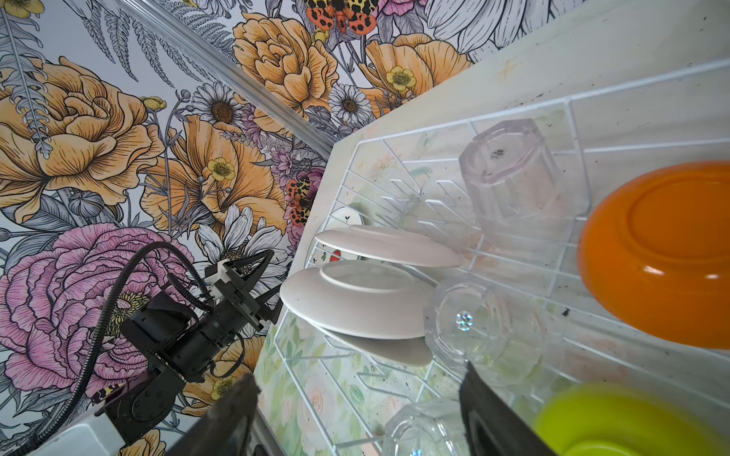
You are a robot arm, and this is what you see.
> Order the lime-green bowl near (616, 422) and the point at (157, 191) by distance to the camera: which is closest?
the lime-green bowl near (616, 422)
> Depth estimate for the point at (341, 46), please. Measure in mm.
532 millimeters
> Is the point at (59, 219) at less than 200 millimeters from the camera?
nope
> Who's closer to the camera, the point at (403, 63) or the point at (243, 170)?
the point at (403, 63)
